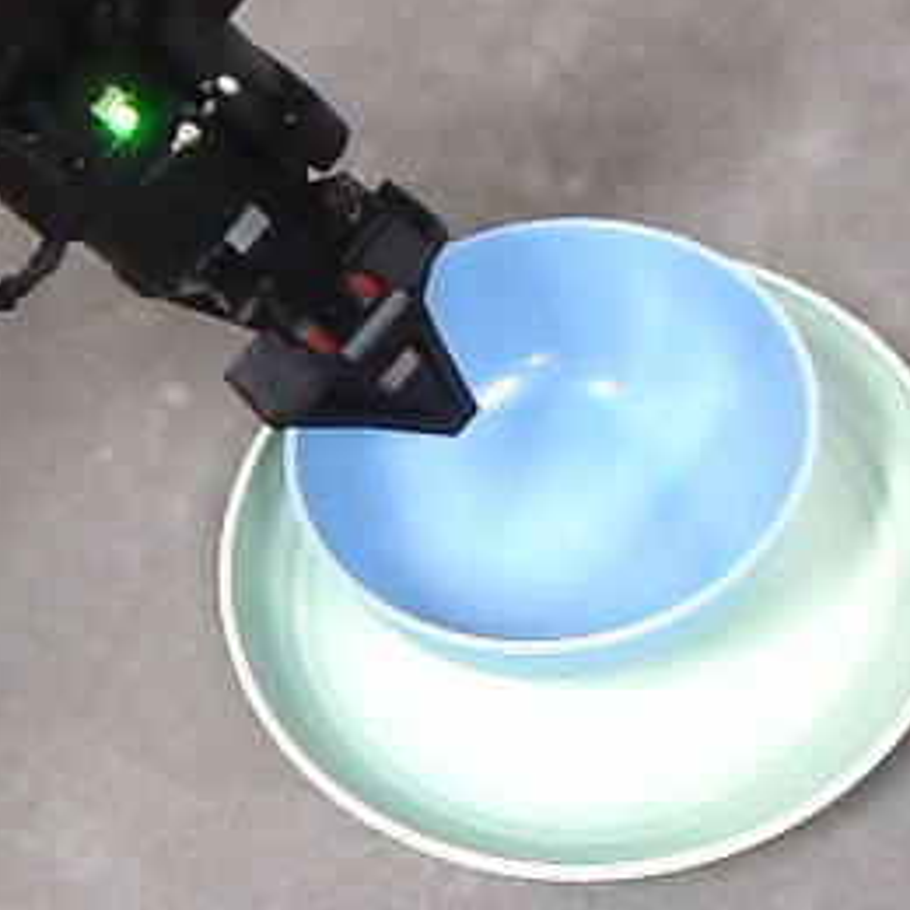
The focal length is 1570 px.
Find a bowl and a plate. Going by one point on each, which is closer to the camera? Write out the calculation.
Bowl: at (572, 442), depth ≈ 47.0 cm
Plate: at (659, 757), depth ≈ 41.6 cm
Comparison: 41.6 < 47.0
Closer to the camera: plate
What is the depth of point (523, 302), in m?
0.46
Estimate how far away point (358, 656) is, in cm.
44.9
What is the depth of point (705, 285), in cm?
43.2
